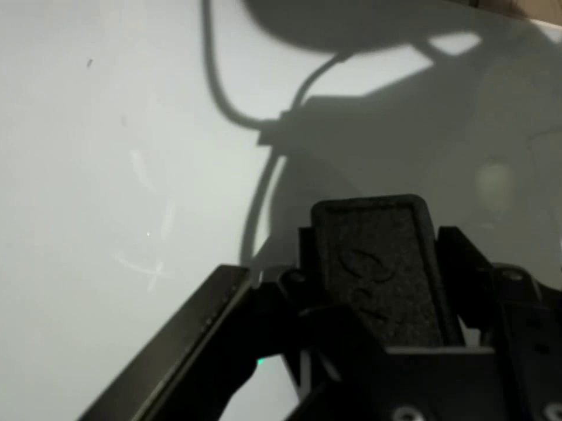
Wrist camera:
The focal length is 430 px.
The depth of point x=156, y=378 is 86 millimetres.
The depth of point x=397, y=386 is 74 millimetres.
The depth of point x=466, y=387 is 84 millimetres.
The depth of point x=496, y=278 is 121 millimetres.
The depth of point x=402, y=352 is 95 millimetres.
The depth of point x=413, y=262 is 153 millimetres.
The depth of point x=463, y=351 is 95 millimetres.
